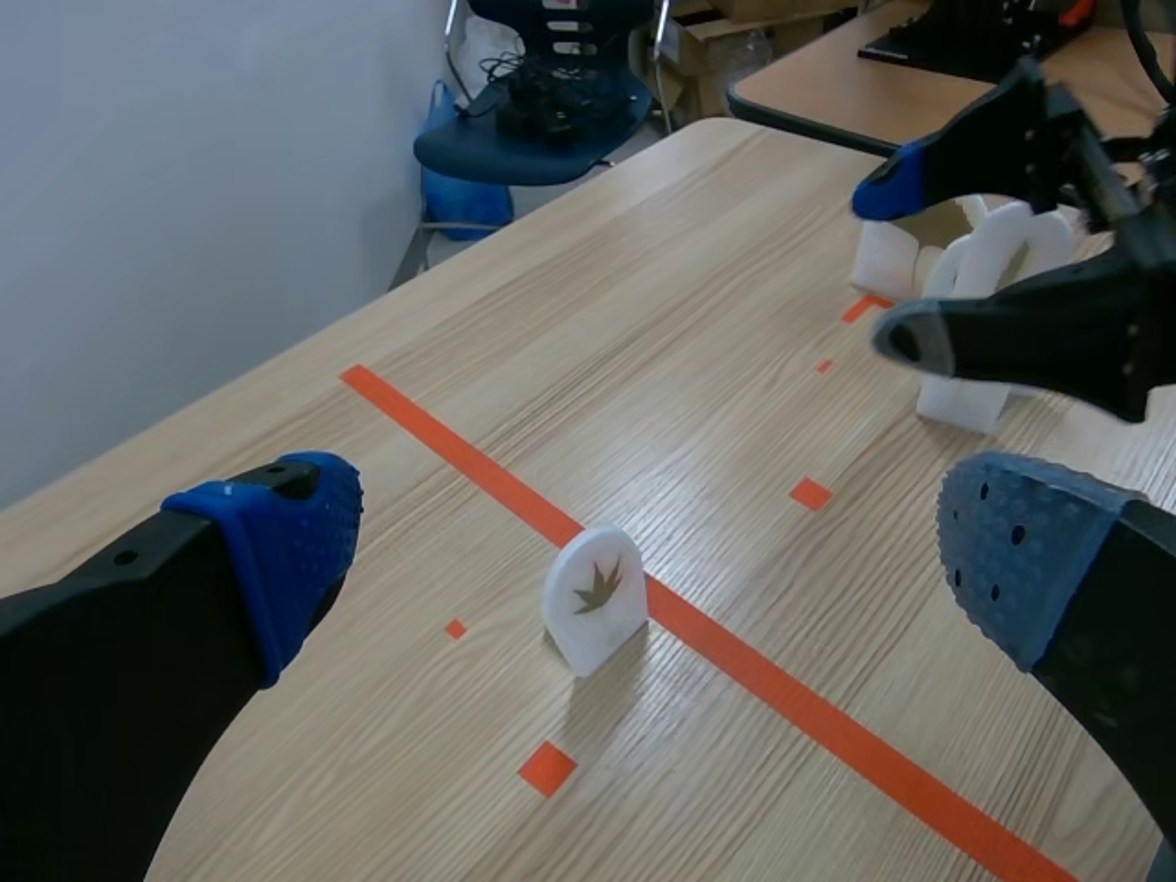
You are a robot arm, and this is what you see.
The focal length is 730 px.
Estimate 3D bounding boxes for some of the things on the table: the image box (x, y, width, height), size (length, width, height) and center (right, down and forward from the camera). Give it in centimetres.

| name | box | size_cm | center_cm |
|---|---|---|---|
| white plastic coaster | [542, 526, 107, 150] | [5.4, 1.8, 8.4] | [0.5, 7.8, 33.7] |

